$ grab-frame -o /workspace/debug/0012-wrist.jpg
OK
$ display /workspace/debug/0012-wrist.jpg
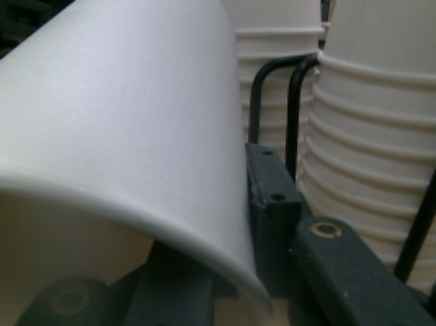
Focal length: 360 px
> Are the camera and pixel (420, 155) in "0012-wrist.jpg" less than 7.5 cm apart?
No.
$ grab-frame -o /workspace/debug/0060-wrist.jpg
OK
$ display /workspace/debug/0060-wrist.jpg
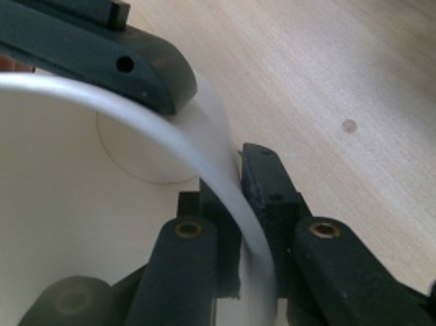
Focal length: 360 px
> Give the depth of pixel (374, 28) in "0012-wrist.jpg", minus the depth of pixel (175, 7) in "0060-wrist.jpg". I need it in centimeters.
-7.4 cm.
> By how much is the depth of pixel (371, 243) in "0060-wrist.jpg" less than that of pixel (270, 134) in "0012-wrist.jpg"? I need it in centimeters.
8.4 cm.
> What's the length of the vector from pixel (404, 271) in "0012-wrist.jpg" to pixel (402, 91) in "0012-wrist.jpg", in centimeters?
~8.2 cm.
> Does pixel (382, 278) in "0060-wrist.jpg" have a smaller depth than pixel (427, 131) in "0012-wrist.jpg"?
Yes.
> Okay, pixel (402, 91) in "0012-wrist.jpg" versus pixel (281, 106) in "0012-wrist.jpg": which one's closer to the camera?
Pixel (402, 91) in "0012-wrist.jpg".
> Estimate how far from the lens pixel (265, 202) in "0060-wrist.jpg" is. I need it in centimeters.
~7.9 cm.
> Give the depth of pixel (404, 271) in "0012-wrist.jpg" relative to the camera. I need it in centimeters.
~16.7 cm.
